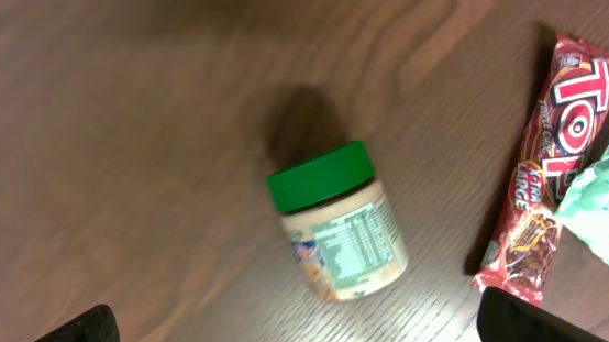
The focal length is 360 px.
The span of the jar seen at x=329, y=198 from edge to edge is 59 mm.
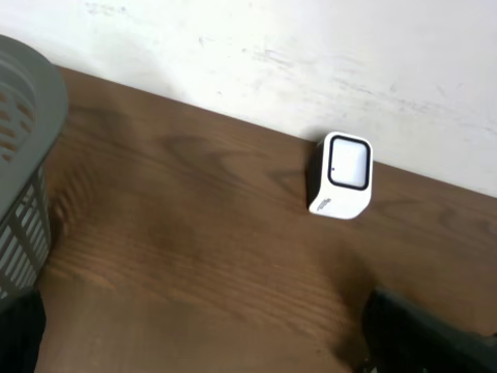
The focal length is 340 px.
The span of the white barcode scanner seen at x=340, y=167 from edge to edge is 99 mm.
